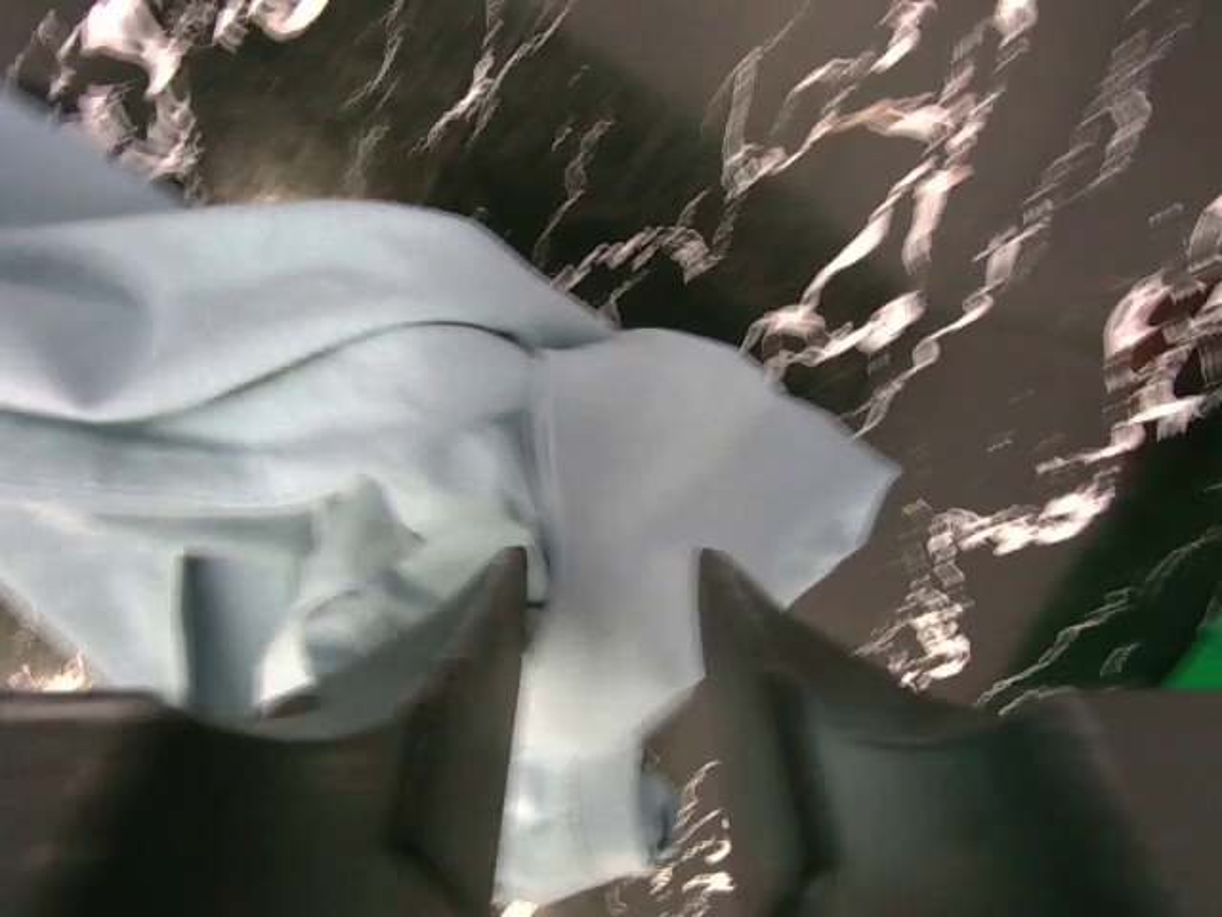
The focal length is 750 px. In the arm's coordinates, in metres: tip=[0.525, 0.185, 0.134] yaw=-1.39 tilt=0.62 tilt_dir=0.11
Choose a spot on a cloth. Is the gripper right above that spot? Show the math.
Cloth: at (287, 415)
Where the gripper would land: (601, 470)
Offset right in the image: about -0.090 m
Offset up in the image: about 0.019 m
Image right, in the arm's axes = (cos(yaw), sin(yaw)) = (cos(-1.39), sin(-1.39)) = (0.180, -0.984)
Image up, in the arm's axes = (-sin(yaw), cos(yaw)) = (0.984, 0.180)
Move = offset right * image right + offset up * image up = -0.090 * (0.180, -0.984) + 0.019 * (0.984, 0.180) = (0.002, 0.092) m
Goal = tip + move = (0.525, 0.185) + (0.002, 0.092) = (0.527, 0.277) m
Length of the move = sqrt(0.002^2 + 0.092^2) = 0.092 m
Lined up (within 0.02 m)? 0.092 >= 0.02, so no
